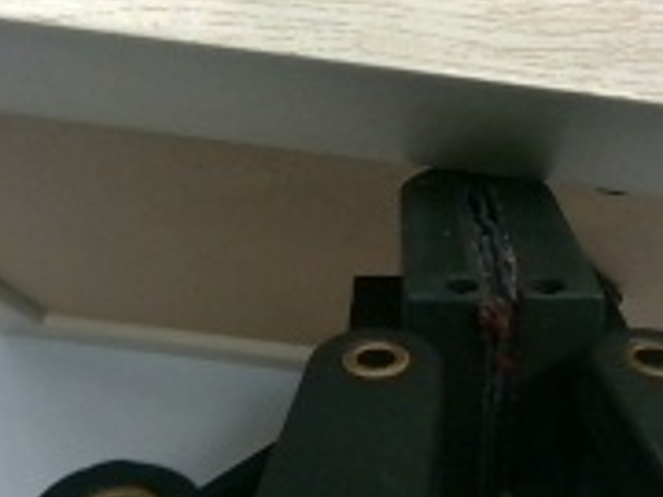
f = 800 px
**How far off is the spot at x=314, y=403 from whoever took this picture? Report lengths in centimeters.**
6.6 centimeters

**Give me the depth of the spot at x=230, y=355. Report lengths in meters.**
0.261 meters

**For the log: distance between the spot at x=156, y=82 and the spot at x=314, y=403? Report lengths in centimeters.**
4.0 centimeters

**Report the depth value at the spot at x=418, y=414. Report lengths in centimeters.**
6.4 centimeters

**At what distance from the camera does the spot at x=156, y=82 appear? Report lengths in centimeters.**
8.5 centimeters

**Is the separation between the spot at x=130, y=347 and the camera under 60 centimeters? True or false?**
true

